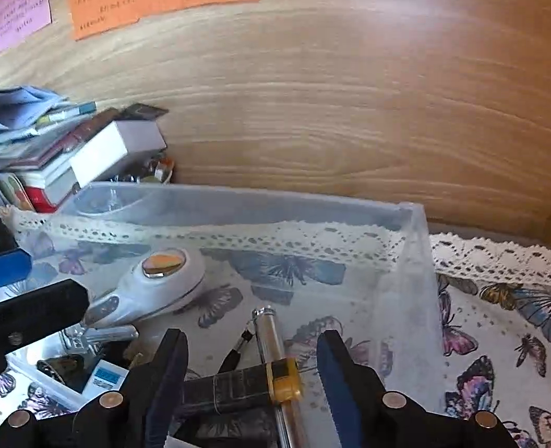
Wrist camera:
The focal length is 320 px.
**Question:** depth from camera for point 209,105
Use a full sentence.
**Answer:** The depth of point 209,105 is 0.297 m.

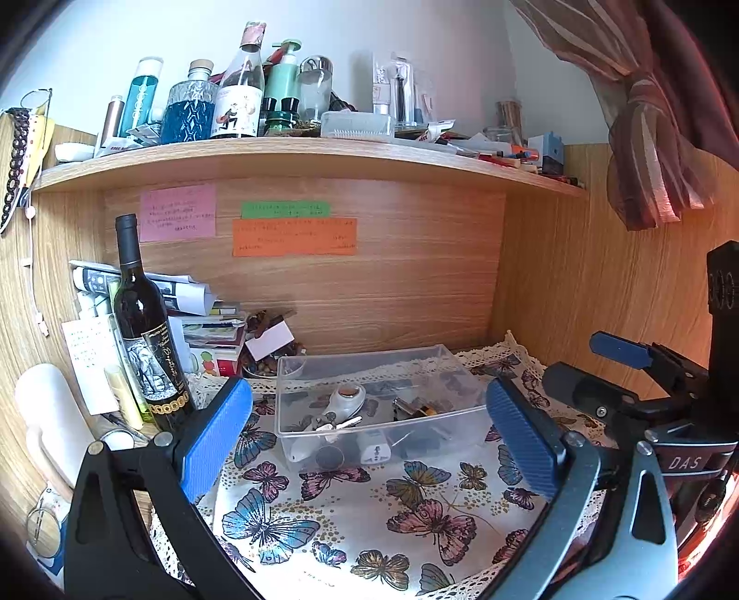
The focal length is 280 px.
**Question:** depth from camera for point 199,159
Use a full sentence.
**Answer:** The depth of point 199,159 is 0.203 m.

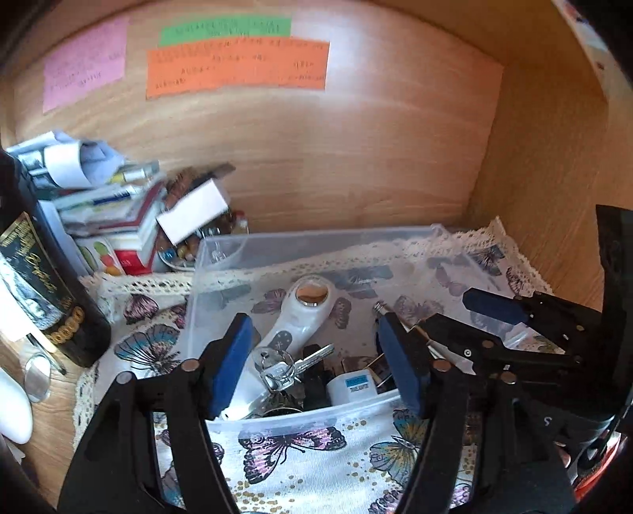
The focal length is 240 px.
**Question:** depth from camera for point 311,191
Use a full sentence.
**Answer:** The depth of point 311,191 is 0.322 m.

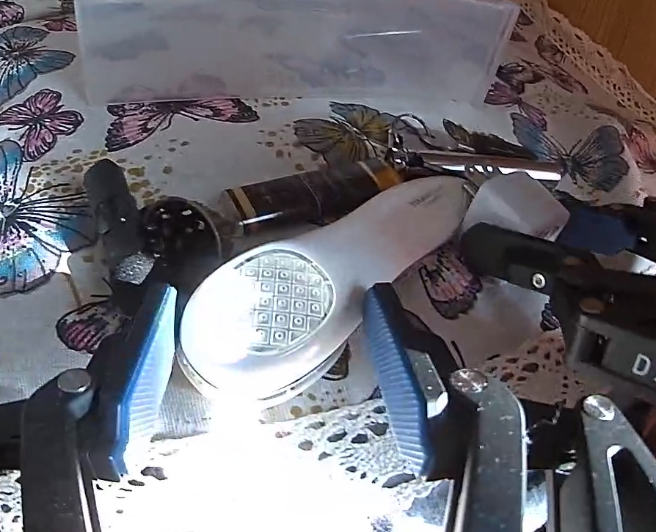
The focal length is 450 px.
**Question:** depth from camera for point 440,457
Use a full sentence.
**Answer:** The depth of point 440,457 is 0.072 m.

